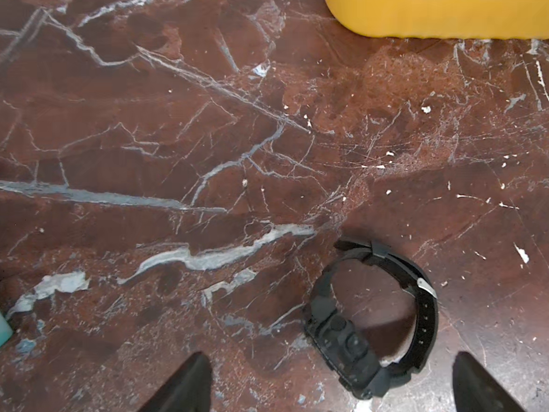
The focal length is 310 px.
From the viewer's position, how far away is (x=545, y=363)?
17.2 cm

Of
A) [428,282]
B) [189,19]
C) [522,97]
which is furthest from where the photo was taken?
[189,19]

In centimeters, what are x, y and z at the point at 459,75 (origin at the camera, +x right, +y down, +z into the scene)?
(13.7, -9.1, 20.9)

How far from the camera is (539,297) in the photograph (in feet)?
0.58

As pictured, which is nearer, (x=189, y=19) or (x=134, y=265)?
(x=134, y=265)

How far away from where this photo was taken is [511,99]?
199 millimetres

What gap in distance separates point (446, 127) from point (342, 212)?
0.10m

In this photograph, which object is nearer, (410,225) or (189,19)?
(410,225)

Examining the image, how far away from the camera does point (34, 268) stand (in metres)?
0.23

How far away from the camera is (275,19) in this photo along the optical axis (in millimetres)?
238

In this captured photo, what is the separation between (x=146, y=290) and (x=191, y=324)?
3.5 centimetres

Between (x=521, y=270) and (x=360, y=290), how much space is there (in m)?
0.11

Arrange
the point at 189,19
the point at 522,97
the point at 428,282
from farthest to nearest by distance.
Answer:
the point at 189,19 → the point at 522,97 → the point at 428,282

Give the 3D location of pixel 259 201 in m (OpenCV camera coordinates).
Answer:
(-0.008, -0.003, 0.218)

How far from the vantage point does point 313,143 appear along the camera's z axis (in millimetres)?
218

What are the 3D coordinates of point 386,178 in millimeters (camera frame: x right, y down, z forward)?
(78, -18, 206)

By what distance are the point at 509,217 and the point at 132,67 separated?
0.932ft

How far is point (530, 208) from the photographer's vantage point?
0.19m

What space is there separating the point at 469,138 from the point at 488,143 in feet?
0.05

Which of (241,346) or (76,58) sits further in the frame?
(76,58)

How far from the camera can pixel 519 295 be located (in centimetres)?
18.0

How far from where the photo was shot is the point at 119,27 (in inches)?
10.06

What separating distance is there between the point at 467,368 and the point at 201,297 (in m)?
0.17
